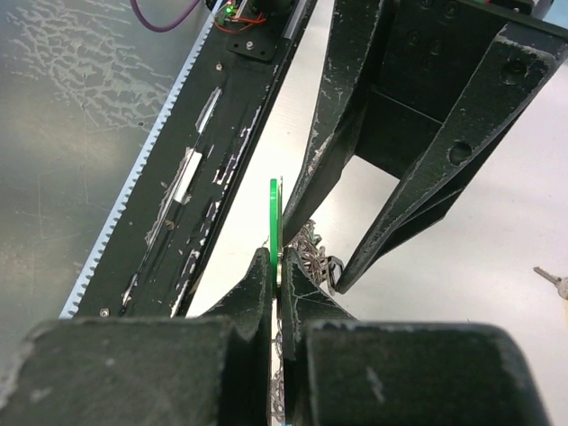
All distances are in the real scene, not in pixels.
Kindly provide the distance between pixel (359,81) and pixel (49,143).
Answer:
It's about 18.5 inches.
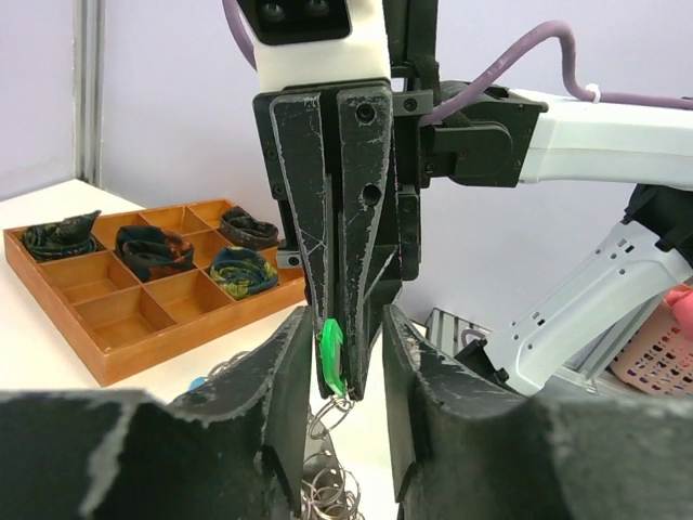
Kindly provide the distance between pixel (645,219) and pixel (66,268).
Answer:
It's about 25.2 inches.
